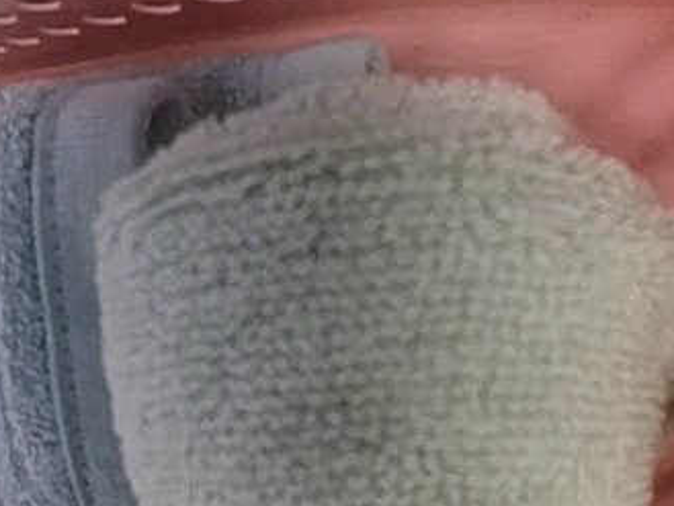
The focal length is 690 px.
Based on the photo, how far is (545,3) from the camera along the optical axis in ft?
0.31

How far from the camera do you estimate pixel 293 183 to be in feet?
0.18

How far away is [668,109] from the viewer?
93 mm

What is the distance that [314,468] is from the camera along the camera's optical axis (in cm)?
5.5

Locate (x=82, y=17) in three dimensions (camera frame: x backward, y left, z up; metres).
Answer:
(-0.119, 0.048, 0.044)

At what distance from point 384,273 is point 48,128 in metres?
0.07

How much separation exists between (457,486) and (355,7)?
8.3 cm

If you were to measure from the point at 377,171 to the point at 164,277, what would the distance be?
21mm

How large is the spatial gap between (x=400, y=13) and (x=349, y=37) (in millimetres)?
11

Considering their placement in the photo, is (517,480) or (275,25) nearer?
(517,480)

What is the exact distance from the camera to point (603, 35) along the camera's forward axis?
9.4 cm

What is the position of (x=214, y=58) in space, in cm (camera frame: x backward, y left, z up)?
(-12.9, 2.4, 3.8)

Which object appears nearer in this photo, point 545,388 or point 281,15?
point 545,388

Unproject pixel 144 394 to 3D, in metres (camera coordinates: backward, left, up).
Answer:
(-0.062, 0.018, -0.013)

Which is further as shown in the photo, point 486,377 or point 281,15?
point 281,15

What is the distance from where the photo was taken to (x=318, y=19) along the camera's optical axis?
116 millimetres

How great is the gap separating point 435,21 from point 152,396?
76mm

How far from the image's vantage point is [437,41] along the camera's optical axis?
0.11m

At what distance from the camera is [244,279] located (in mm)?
57

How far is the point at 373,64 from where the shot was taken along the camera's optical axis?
0.11 m
